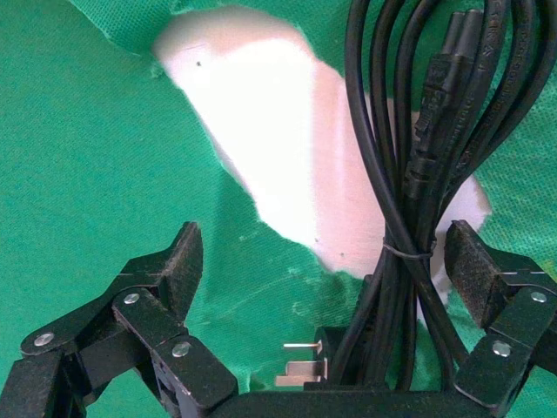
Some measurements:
(1) If you measured straight from the surface at (377, 293) to the surface at (254, 316) with a ruler, what would you get in cm?
Solution: 7.1 cm.
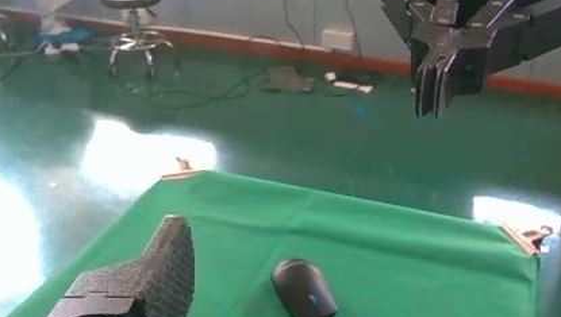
(2) If you measured straight from the surface at (260, 302) to the surface at (114, 192) with a ruler, what would you get in cm?
Solution: 163.7 cm.
